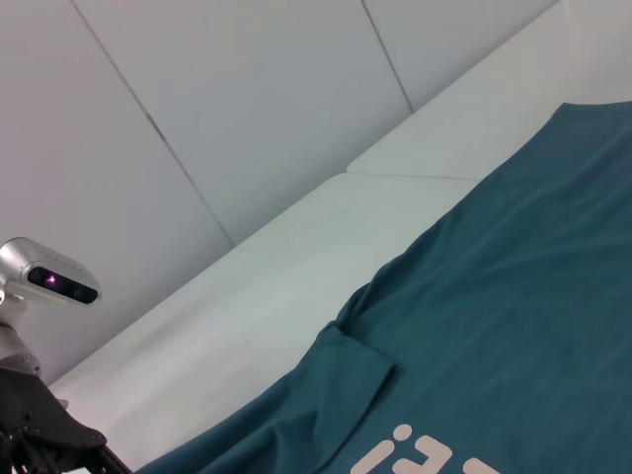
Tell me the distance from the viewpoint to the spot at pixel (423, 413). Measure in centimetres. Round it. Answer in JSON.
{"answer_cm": 41}
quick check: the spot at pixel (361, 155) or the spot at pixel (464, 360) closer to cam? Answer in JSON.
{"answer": "spot at pixel (464, 360)"}
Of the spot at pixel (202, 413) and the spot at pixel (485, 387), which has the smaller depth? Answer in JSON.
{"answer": "spot at pixel (485, 387)"}
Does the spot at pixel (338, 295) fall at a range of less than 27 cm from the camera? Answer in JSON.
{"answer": false}
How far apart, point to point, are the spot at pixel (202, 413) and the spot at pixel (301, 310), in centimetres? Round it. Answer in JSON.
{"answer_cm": 14}
